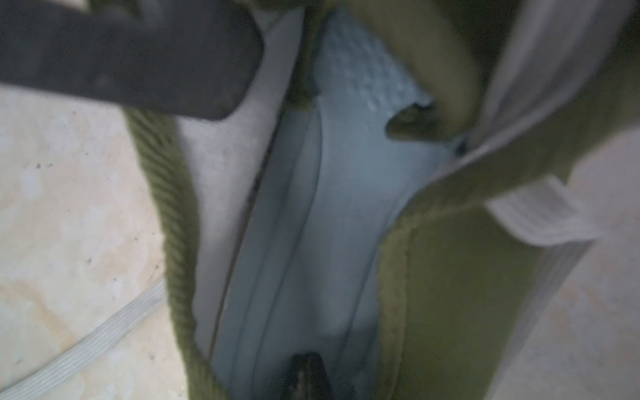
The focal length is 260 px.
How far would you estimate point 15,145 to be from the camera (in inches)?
5.72

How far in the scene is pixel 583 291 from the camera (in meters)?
0.104

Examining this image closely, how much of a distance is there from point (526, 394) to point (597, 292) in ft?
0.150

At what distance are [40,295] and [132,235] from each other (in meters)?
0.067

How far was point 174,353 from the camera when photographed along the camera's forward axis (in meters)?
0.125

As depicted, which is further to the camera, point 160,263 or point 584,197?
point 160,263

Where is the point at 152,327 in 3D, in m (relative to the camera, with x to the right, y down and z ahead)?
(-0.086, 0.060, 0.127)

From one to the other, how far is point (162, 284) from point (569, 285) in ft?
0.586

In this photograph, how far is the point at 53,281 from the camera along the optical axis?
0.137 m

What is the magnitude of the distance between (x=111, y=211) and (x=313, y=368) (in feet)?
0.425

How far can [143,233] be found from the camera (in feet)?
0.431

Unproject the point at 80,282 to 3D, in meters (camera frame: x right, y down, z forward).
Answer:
(-0.131, 0.042, 0.134)

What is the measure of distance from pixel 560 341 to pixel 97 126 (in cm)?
23.6

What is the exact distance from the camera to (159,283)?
0.422 feet

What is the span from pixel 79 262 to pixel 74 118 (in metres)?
0.075

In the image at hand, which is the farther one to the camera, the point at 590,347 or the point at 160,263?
the point at 160,263

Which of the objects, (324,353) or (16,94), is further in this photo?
(16,94)

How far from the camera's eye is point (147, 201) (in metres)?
0.132

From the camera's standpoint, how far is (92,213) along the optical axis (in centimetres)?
13.6

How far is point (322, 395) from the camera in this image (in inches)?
2.80

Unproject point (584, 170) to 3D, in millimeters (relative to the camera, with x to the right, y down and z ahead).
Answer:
(102, -11, 107)
